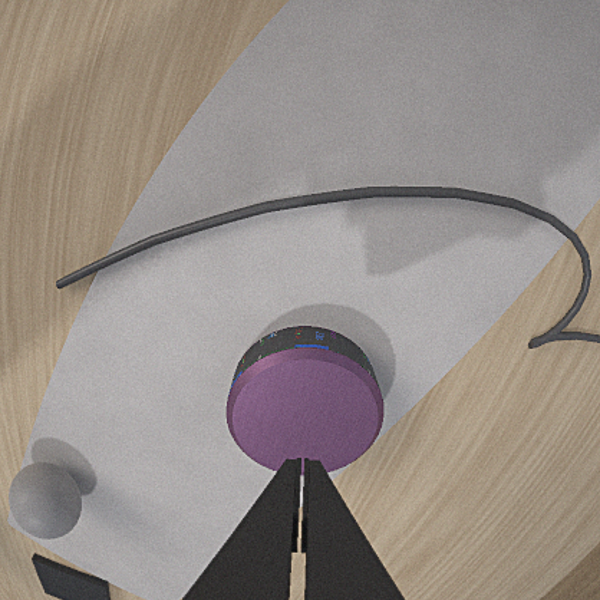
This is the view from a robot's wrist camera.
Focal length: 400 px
The planar move that aligns the end effector with the tile at pixel (73, 586) is 26.9 centimetres left and 30.6 centimetres down.
Right now, the can at pixel (305, 399) is 7.8 centimetres from the gripper tips.
Lining the jaws up with the ball at pixel (45, 500) requires a translation of 18.4 centimetres left and 10.3 centimetres down.
